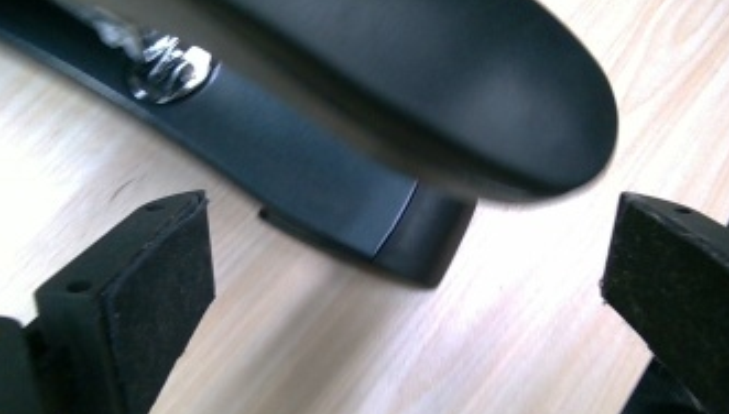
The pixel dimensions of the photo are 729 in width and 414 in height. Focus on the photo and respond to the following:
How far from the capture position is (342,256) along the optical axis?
6.31 inches

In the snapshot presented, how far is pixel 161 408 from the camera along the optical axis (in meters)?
0.140

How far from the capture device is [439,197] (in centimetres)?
17.0

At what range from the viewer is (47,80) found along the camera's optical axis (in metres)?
0.152

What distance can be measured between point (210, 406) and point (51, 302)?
0.092 meters

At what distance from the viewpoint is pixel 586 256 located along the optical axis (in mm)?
180

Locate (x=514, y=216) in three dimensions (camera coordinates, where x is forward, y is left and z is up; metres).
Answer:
(0.177, -0.056, -0.004)

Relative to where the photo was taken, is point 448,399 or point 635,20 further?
point 635,20

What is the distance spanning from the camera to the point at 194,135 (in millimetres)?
154

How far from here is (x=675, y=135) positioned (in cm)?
20.0

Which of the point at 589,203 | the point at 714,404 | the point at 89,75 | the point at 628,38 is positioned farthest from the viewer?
the point at 628,38

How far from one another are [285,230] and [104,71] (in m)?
0.073

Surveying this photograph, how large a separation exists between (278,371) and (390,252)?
53 mm

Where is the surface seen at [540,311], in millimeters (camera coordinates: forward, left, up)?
(171, -64, -38)

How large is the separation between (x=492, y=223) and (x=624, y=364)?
0.239 ft

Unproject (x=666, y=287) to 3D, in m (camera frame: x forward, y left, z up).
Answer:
(0.084, -0.054, -0.014)

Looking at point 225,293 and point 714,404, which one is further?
point 225,293

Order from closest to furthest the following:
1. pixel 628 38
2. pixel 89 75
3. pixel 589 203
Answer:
pixel 89 75, pixel 589 203, pixel 628 38

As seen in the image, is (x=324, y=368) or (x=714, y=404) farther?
(x=324, y=368)

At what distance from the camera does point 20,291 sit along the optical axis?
0.139 metres

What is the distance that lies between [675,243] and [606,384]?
4.47 inches

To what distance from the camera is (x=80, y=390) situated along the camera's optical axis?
0.068 m
